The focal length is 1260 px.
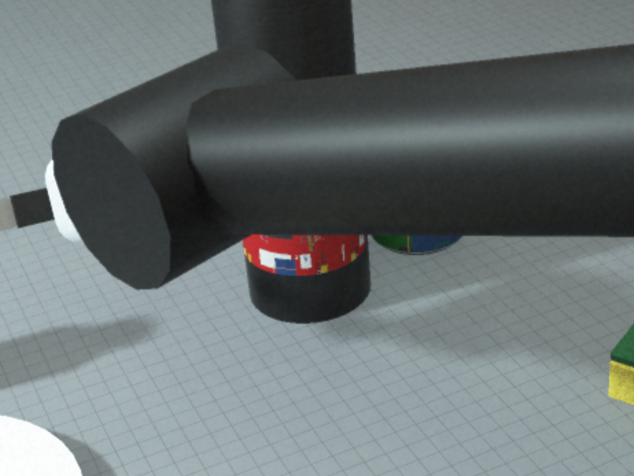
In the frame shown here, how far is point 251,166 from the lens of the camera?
20.10 inches

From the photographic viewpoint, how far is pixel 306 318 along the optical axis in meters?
0.869

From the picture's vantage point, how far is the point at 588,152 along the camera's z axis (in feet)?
1.328

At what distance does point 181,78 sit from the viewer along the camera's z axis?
56.5 cm

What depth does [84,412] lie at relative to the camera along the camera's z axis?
2.653 feet

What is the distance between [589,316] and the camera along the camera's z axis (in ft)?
2.796

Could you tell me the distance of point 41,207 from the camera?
73.9cm

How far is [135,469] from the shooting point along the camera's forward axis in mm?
758

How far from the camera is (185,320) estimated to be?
0.886m
